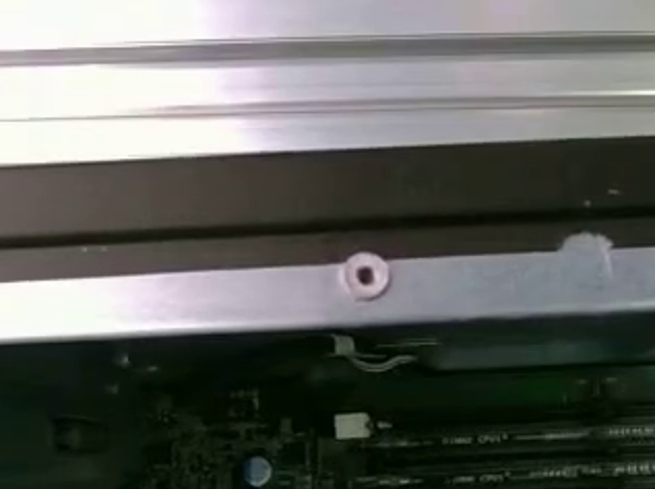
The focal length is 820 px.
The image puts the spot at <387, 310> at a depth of 84 mm.
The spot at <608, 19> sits 278 mm from the camera.
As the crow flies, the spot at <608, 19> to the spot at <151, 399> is 194 mm.
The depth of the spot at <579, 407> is 224 mm.
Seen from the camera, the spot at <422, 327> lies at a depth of 86 mm.
